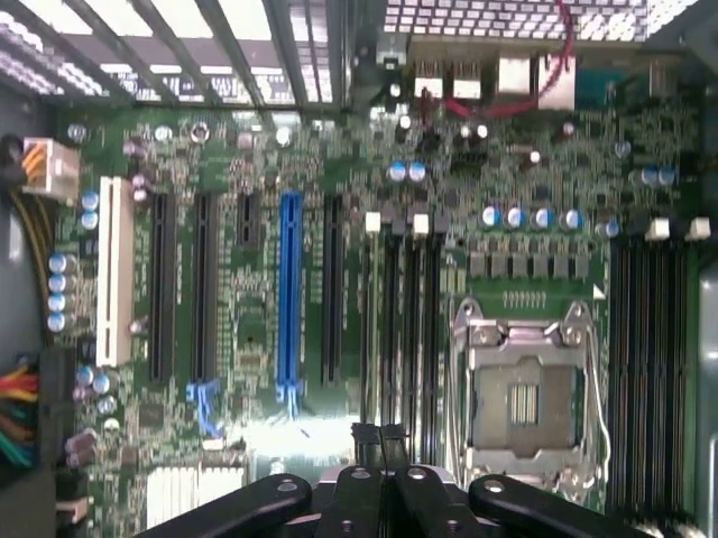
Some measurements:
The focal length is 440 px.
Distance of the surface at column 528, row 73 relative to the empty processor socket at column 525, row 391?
15 cm
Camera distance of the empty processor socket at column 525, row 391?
22 cm
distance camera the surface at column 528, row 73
20 cm
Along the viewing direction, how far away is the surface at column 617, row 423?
22 cm
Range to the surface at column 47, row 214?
21 cm
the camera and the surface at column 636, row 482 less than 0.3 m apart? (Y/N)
Y
